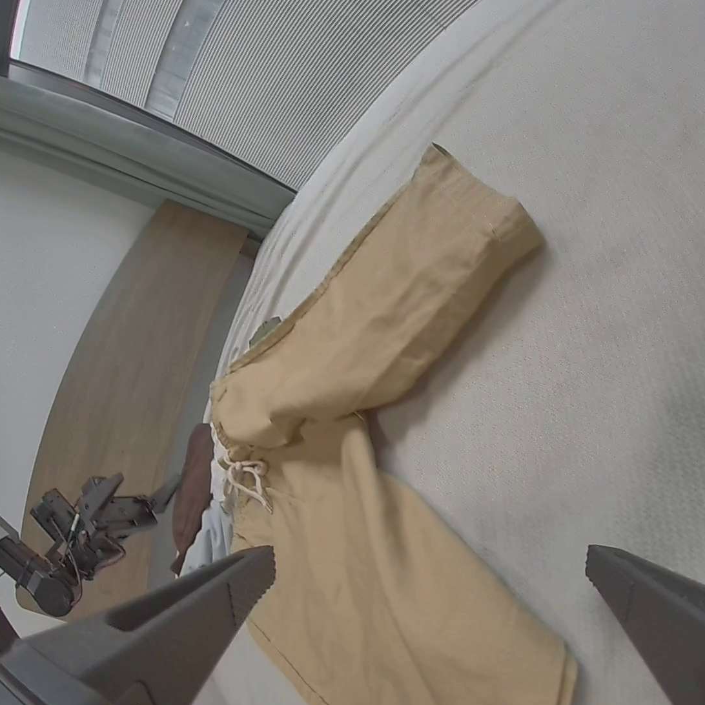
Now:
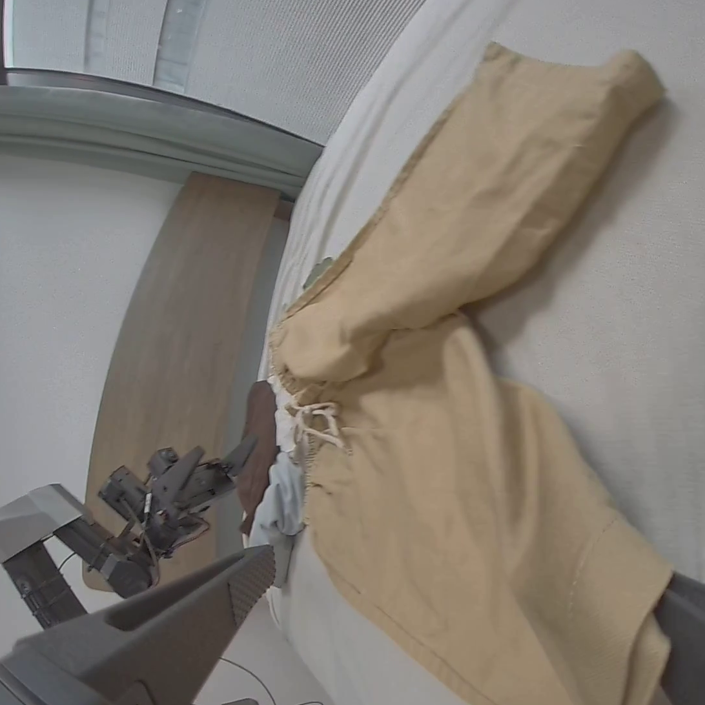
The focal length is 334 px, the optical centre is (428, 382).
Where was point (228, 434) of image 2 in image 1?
[167, 471]
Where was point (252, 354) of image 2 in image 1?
[199, 392]
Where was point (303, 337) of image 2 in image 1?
[239, 397]
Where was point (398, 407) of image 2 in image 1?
[309, 481]
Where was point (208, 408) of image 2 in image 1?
[150, 440]
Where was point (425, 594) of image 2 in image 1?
[319, 649]
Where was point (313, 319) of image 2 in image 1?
[251, 380]
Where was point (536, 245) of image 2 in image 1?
[413, 372]
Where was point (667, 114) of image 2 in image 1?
[544, 259]
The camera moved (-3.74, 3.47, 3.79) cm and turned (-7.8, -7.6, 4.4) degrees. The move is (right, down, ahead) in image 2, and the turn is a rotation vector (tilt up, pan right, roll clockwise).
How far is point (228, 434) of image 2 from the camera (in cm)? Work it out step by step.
In image 1: (167, 471)
Lens distortion: too large to triangulate
Depth by eye ≈ 92.2 cm
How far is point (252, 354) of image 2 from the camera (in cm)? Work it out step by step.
In image 1: (199, 392)
Lens distortion: too large to triangulate
Depth by eye ≈ 104.6 cm
